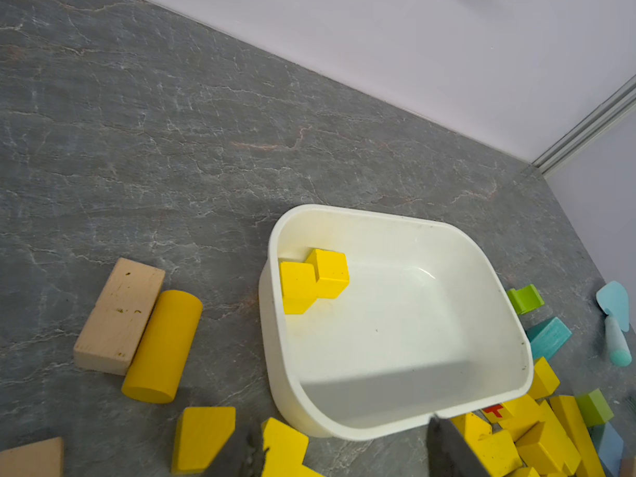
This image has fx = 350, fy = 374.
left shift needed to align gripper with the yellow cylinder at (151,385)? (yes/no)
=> yes
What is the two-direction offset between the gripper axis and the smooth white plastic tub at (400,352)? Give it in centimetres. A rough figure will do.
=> The gripper should go 6cm to the right and 15cm down.
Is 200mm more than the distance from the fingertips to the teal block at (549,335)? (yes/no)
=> no
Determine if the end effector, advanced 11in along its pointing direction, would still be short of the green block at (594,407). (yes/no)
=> no
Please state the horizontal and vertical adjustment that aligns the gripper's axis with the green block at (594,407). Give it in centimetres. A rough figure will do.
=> To center the green block at (594,407) on the tool axis, the gripper moves 29cm to the right and 25cm down.
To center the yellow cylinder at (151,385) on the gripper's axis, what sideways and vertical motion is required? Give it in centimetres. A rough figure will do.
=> The sideways and vertical offset from the gripper's axis to the yellow cylinder at (151,385) is 11cm to the left and 7cm down.
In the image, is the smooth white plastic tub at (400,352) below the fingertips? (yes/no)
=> No.
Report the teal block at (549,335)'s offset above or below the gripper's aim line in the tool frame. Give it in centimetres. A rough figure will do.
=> The up/down move of the end effector in its own frame that lines it up with the teal block at (549,335) is 19cm down.
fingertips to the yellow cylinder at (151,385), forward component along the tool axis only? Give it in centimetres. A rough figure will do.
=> That'd be 8cm.
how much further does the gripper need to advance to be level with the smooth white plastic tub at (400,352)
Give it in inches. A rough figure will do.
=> Around 7in forward.
